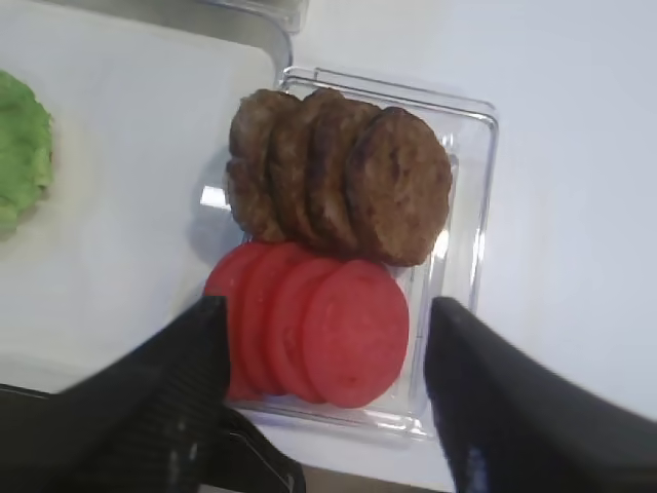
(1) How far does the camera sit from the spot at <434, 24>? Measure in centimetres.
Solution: 36.6 cm
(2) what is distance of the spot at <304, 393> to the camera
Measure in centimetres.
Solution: 26.5 cm
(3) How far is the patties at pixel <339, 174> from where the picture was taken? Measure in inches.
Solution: 10.6 in
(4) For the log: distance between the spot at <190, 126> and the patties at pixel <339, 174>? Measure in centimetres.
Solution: 12.2 cm
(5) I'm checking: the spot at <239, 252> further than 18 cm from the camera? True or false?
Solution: true
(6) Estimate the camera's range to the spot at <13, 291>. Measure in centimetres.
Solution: 30.4 cm
